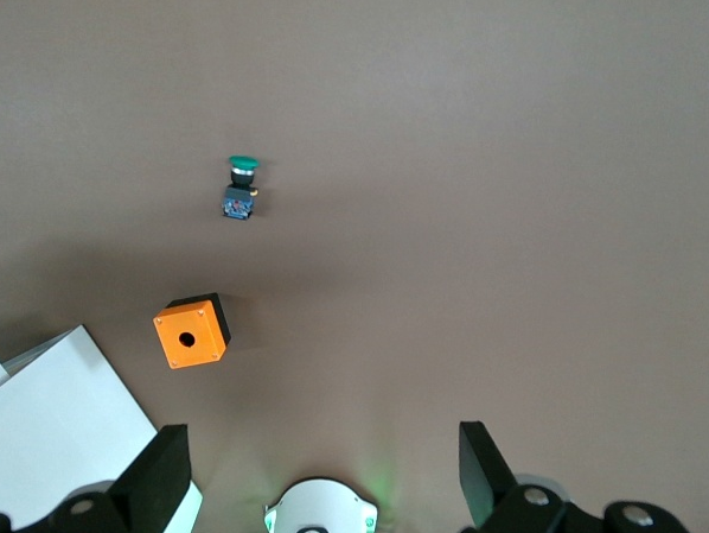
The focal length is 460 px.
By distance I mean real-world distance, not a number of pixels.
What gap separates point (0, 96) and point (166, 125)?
0.698ft

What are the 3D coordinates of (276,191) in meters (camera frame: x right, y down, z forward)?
(-0.105, -0.101, 0.620)

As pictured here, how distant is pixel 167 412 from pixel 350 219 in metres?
0.425

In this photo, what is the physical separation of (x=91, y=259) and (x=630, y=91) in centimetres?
76.1

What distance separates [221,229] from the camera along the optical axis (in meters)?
0.635

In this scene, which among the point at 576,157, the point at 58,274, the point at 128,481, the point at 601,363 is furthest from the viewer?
the point at 601,363

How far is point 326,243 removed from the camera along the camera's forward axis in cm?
64.2

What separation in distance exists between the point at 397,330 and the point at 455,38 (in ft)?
1.312

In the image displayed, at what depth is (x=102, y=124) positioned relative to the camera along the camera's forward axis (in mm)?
593

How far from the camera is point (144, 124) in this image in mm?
593

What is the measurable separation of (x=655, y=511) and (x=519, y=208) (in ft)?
1.881

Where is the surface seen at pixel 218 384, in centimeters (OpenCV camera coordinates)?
(-21.0, 18.1, 70.9)

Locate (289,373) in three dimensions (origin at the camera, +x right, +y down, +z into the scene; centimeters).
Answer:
(-9.9, 16.3, 70.3)

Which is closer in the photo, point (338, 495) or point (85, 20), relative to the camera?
point (85, 20)

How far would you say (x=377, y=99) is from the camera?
0.584m

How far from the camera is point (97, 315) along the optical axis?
2.209 ft

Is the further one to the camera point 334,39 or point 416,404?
point 416,404

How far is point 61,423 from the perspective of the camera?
1.835 feet

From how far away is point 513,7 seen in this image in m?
0.553

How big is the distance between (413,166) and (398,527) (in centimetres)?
61.4

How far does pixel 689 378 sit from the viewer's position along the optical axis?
0.707 m

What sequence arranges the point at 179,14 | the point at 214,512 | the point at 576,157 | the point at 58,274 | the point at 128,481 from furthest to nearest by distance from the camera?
the point at 214,512
the point at 58,274
the point at 576,157
the point at 179,14
the point at 128,481

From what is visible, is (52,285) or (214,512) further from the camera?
(214,512)
